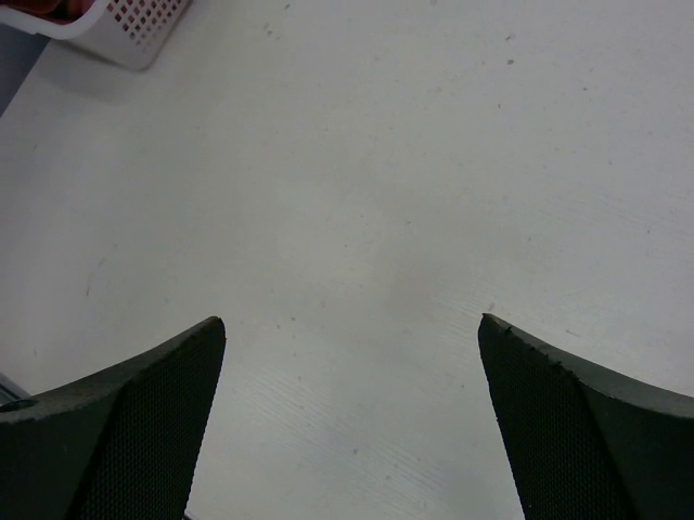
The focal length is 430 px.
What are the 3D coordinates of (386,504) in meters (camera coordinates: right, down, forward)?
(0.024, 0.184, 0.328)

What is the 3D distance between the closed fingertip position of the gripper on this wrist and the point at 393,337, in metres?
0.216

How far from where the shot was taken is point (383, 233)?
38.3 cm

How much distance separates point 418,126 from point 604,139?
0.527ft

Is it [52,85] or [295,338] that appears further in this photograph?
[52,85]

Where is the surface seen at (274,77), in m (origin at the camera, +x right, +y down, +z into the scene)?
(-0.087, -0.203, 0.455)

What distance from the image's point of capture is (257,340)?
15.19 inches

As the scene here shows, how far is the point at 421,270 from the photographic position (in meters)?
0.368

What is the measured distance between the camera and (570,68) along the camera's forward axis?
0.382m

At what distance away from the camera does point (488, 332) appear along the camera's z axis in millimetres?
144

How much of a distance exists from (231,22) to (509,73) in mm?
319

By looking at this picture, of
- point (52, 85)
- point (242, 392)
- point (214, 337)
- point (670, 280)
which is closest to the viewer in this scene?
point (214, 337)

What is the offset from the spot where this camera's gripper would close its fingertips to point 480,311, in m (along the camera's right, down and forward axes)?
(0.104, 0.019, 0.199)

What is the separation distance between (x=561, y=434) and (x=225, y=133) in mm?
440

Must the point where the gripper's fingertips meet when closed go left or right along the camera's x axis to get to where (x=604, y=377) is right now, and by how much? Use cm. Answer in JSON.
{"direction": "right", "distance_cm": 5.5}

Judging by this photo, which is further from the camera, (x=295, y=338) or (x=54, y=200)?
(x=54, y=200)

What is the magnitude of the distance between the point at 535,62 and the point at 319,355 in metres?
0.333

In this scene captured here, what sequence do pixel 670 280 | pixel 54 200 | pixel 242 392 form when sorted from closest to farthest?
pixel 670 280 → pixel 242 392 → pixel 54 200

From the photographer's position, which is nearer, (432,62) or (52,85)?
(432,62)

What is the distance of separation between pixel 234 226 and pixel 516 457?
35.6 centimetres

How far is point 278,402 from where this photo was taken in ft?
1.206

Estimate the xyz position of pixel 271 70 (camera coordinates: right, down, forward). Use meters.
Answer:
(-0.091, -0.212, 0.458)

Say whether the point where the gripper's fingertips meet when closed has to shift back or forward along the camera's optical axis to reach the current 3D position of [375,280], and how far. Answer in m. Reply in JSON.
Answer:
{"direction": "forward", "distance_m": 0.225}

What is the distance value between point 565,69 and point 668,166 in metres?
0.123

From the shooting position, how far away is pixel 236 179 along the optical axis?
433 millimetres

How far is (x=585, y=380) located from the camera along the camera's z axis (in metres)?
0.088

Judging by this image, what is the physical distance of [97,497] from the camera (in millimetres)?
77
